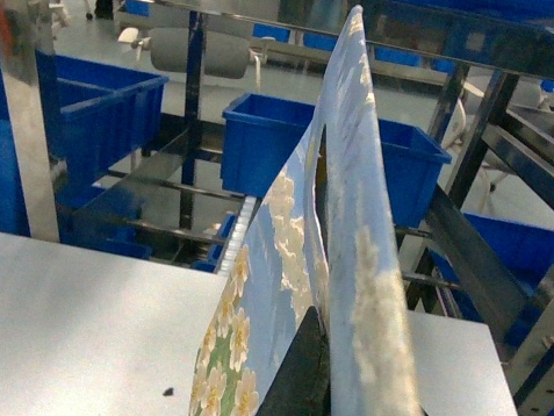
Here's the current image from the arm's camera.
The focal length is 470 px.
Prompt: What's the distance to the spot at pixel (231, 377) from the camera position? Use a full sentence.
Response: The spot at pixel (231, 377) is at a depth of 155 millimeters.

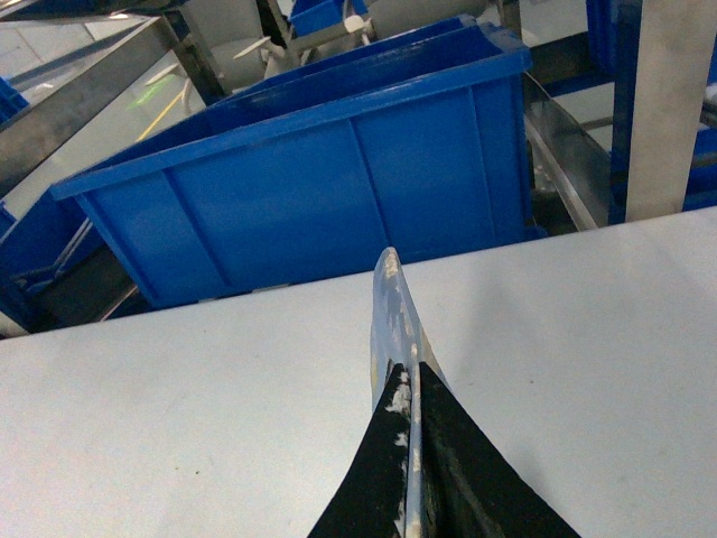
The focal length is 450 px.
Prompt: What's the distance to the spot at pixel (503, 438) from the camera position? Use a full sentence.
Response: The spot at pixel (503, 438) is at a depth of 254 millimeters.

